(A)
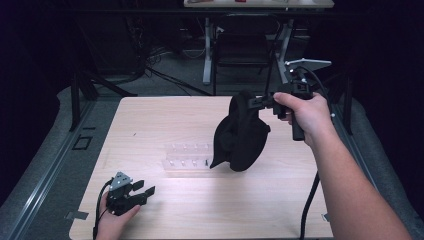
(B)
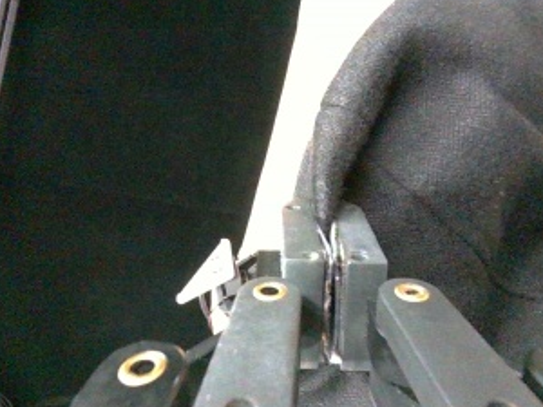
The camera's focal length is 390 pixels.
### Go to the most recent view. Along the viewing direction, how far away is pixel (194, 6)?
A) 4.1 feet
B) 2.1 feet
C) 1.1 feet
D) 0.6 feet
A) 4.1 feet

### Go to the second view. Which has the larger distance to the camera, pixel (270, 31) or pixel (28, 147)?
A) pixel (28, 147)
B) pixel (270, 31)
B) pixel (270, 31)

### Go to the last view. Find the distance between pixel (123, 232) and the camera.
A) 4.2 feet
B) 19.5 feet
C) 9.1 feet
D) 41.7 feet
A) 4.2 feet

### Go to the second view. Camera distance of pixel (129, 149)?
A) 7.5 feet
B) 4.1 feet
B) 4.1 feet

